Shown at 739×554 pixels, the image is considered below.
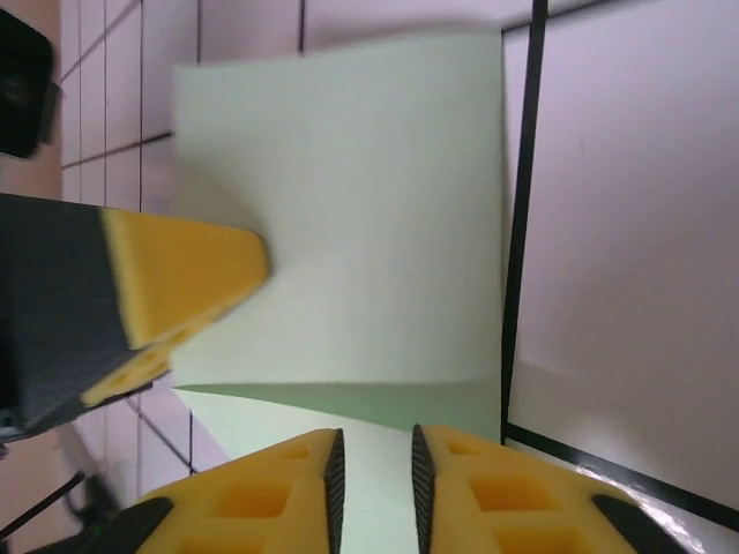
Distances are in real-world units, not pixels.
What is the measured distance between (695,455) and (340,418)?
0.273 feet

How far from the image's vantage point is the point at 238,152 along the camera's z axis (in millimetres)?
135

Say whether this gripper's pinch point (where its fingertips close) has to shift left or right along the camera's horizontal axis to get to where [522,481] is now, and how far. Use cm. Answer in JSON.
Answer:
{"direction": "right", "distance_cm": 2.2}

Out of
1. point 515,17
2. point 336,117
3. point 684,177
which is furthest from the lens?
point 336,117

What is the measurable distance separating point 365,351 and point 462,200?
50 mm

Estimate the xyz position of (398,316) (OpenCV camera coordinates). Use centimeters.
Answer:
(0.8, 1.0, 12.8)

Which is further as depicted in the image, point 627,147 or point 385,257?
point 385,257

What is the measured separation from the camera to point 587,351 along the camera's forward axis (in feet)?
0.332

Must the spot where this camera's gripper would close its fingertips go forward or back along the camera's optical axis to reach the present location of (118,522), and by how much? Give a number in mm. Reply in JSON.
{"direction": "back", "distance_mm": 34}

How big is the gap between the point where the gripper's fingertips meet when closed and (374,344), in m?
0.040

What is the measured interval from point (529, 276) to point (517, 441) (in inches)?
1.64

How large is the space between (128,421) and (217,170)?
313mm

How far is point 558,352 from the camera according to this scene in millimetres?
106

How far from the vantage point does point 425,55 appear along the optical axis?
0.127 metres

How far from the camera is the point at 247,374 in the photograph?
0.438ft

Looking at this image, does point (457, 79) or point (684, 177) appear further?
point (457, 79)

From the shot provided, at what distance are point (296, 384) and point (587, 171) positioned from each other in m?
0.093

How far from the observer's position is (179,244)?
11.5cm

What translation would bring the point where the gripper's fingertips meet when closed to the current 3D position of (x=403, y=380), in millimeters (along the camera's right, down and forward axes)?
(8, -7, 35)

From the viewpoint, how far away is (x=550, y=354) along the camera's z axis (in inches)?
4.23

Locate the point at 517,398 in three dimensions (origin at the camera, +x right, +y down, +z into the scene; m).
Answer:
(0.037, 0.029, 0.114)

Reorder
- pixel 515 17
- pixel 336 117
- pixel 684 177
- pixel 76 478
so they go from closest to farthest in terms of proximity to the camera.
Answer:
pixel 684 177
pixel 515 17
pixel 336 117
pixel 76 478

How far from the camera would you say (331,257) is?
13.1 cm

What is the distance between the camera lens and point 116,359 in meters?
0.108

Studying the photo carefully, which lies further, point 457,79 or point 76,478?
point 76,478

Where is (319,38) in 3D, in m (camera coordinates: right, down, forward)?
(-0.018, -0.090, 0.168)

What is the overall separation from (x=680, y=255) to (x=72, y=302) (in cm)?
13.3
